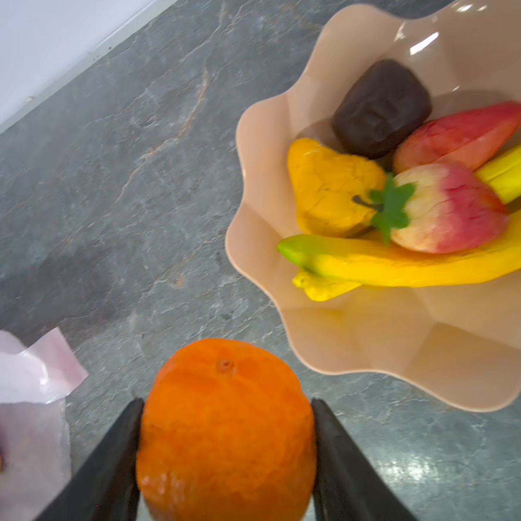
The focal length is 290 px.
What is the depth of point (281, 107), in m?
0.239
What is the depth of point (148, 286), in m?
0.343
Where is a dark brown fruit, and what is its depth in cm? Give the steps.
Pixel: (386, 105)
Edges: (354, 84), (404, 139)
Span in pixels = √((404 - 354)² + (139 - 84)²) = 74 px
True span ≈ 5.0 cm
Depth = focal length · true span / span in pixels = 290 · 5.0 / 74 = 19.6 cm
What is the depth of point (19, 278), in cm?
43.4
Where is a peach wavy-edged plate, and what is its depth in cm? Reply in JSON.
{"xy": [461, 341], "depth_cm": 19.5}
